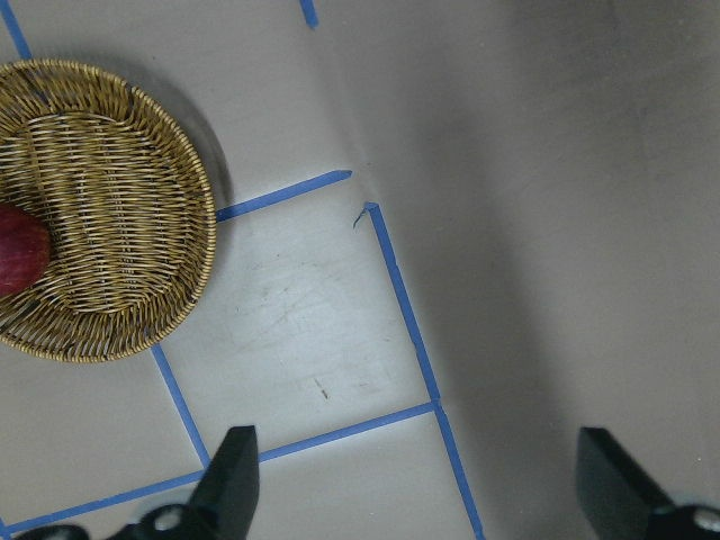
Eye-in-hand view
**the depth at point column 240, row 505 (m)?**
Its depth is about 0.130 meters.

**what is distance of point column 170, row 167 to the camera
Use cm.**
That's 43.9 centimeters.

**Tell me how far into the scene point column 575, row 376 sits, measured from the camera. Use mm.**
Maybe 489 millimeters.

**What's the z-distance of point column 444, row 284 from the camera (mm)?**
Approximately 470 millimeters.

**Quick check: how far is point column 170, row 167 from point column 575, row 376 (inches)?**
Around 16.2 inches, point to point.

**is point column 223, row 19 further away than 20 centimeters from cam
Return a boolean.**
True

